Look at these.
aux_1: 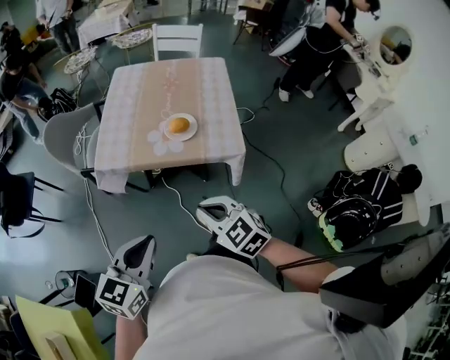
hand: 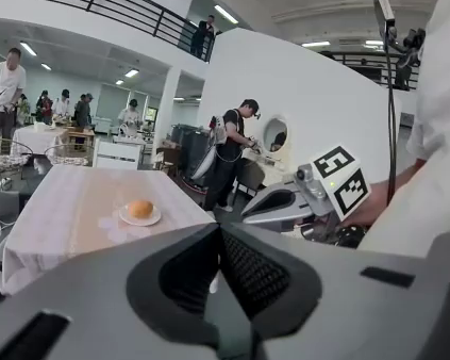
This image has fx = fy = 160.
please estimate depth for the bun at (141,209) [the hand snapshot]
1.7 feet.
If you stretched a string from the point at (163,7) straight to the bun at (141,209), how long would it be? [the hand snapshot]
13.5 feet.
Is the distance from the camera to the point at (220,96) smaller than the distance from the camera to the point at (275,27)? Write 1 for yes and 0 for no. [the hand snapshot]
1
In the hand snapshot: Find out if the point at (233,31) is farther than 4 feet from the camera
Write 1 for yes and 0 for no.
1
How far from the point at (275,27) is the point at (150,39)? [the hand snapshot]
16.8 feet.
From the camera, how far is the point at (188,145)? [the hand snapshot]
9.7 feet.
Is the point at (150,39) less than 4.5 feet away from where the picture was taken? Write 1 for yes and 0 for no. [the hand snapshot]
0
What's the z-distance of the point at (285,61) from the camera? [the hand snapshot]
7.3 feet.
